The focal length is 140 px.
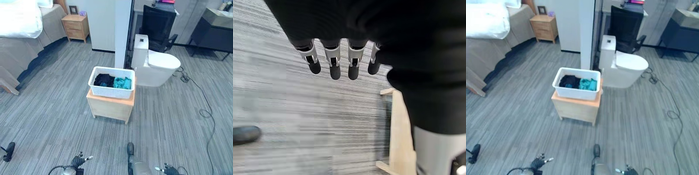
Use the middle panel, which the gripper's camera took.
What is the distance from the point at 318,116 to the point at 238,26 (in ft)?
1.404

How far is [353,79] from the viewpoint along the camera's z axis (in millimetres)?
205

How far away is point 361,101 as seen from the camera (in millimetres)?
661

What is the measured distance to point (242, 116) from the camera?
442 millimetres

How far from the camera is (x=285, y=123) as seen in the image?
0.494 metres

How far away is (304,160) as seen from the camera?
0.509m

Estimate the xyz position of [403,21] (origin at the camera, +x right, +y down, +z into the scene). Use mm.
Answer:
(20, -26, 54)

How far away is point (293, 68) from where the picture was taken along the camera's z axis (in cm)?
52.7

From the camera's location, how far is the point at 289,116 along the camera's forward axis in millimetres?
502

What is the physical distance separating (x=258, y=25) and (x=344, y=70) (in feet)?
1.227

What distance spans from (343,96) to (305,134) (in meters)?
0.229

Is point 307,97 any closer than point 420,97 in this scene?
No

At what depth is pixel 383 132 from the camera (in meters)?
0.714

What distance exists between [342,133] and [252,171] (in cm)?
34.7

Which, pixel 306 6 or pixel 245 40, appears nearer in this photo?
pixel 306 6

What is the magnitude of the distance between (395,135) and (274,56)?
60.4cm

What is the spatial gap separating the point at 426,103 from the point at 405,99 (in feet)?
0.037

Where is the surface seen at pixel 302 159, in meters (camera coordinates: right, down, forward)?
(-0.184, 0.277, 0.506)

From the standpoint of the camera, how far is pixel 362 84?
67.5 cm

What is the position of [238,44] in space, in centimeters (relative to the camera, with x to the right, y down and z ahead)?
(-38.5, -14.7, 46.1)

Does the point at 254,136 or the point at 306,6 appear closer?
the point at 306,6
